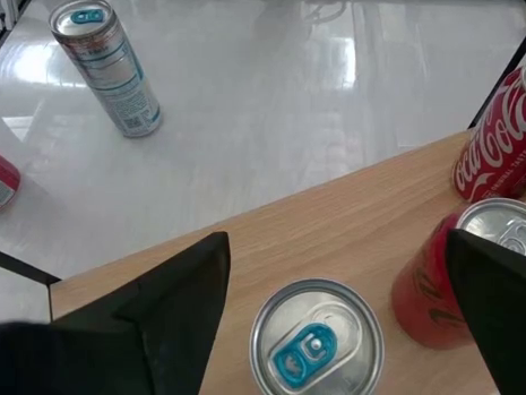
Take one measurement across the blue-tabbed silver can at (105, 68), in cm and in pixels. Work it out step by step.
Actual size ≈ 5.3 cm
Edge pixels: (86, 82), (132, 50)
Size in the image = √((132 - 86)² + (82 - 50)²) = 56 px
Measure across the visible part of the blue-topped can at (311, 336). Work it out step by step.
Actual size ≈ 5.0 cm
Edge pixels: (251, 336), (381, 336)
Size in the image = 381 - 251 = 130 px
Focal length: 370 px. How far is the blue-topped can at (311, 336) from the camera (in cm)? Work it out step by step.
Depth = focal length × actual size / size in the image = 370 × 5.0 / 130 = 14.2 cm
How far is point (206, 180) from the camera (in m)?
0.38
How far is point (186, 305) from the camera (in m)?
0.07
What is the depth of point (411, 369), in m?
0.25
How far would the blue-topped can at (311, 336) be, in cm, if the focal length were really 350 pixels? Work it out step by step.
Depth = focal length × actual size / size in the image = 350 × 5.0 / 130 = 13.5 cm
